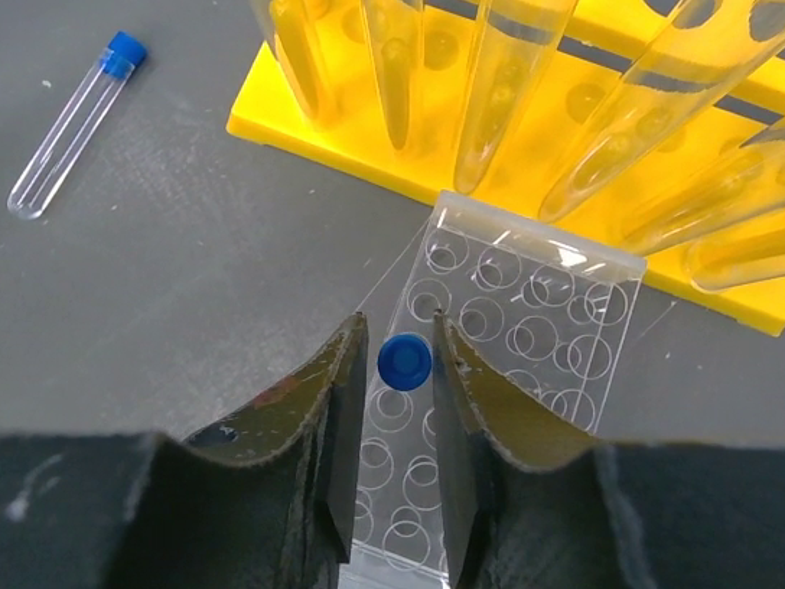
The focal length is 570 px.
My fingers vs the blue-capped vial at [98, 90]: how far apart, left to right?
For the blue-capped vial at [98, 90]: 12.8 cm left.
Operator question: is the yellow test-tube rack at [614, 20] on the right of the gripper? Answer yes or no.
yes
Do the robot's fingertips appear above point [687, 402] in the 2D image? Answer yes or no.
Yes.
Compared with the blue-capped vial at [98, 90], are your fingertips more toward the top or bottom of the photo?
The fingertips are nearer the bottom of the photo than the blue-capped vial at [98, 90].
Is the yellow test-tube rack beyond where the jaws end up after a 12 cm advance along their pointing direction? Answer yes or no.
no
